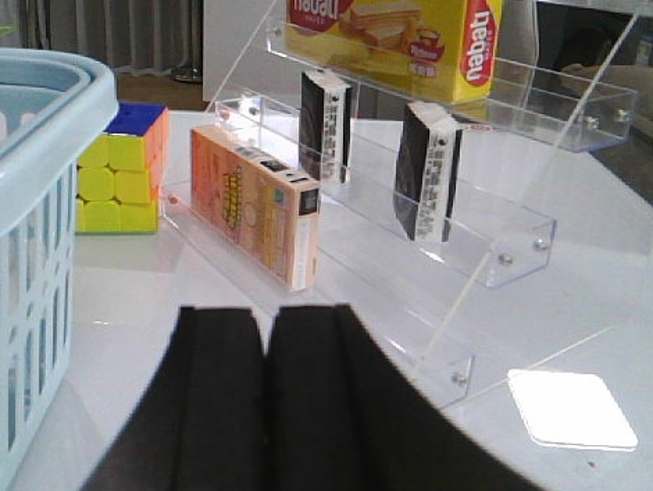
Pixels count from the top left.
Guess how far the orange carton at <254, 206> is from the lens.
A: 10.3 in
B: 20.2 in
B: 20.2 in
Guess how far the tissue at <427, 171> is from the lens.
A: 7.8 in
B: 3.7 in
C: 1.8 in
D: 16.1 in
D: 16.1 in
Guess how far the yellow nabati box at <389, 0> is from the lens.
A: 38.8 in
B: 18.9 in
B: 18.9 in
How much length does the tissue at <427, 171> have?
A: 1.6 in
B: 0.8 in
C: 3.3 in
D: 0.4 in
C: 3.3 in
